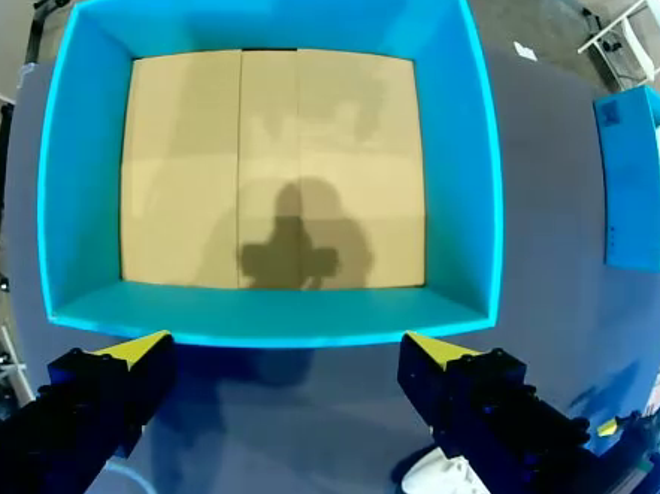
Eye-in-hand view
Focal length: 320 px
which of pixel (472, 346) and pixel (145, 217) does the camera see from farther away -> Pixel (472, 346)
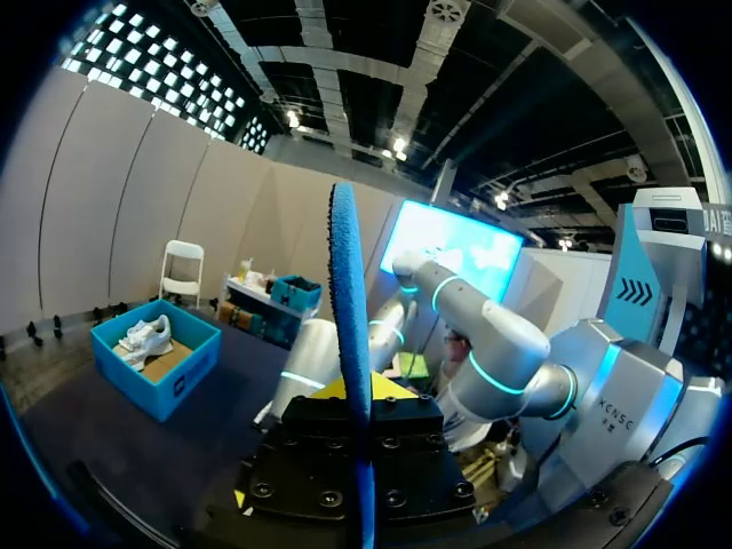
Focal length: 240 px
which of pixel (189, 297) and pixel (487, 151) does the camera see from farther away -> Pixel (487, 151)
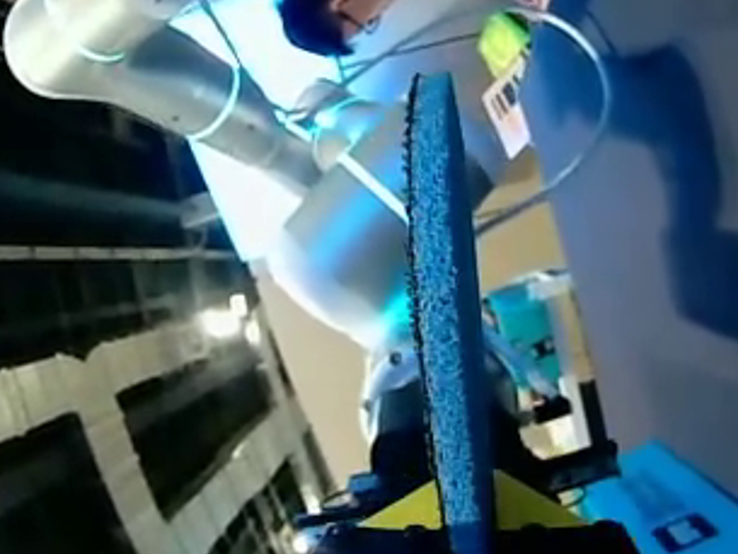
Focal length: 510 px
which of pixel (76, 543) and pixel (231, 434) does the camera see from farther away -> Pixel (231, 434)
